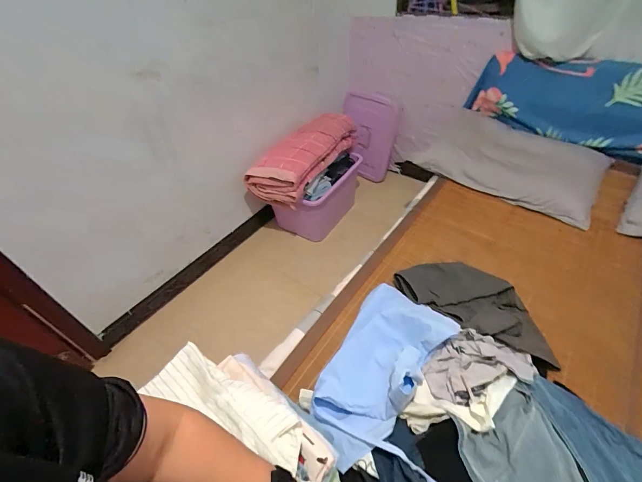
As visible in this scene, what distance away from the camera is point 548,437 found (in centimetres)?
59.4

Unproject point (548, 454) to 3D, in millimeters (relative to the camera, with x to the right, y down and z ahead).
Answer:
(409, 385, 577)

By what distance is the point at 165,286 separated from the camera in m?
1.525

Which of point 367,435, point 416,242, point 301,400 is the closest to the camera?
point 367,435

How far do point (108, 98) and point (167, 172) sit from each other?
0.286 meters

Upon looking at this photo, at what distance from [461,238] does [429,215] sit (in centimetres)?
15.9

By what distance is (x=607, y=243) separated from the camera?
110.1 cm

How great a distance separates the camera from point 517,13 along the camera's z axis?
1.305 meters

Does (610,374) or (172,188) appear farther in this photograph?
(172,188)

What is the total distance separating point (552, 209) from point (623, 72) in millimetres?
605

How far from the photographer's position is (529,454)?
0.586 meters

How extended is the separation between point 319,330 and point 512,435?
0.506 m

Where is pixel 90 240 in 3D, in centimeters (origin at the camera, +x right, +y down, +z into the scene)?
(-88.8, -0.3, 123.5)

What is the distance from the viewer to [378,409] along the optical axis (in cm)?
72.3

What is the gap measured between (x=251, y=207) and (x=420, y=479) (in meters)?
1.419

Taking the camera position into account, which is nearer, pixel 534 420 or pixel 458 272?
pixel 534 420

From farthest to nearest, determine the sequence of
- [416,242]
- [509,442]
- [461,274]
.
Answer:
[416,242] > [461,274] > [509,442]

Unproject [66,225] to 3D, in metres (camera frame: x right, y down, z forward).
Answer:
(-0.933, -0.058, 1.174)

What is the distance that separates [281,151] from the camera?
1.451 metres

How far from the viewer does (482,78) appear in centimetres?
151.8

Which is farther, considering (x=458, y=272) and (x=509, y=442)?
(x=458, y=272)

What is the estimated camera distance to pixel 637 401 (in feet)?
2.614

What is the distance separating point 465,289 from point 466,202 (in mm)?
497
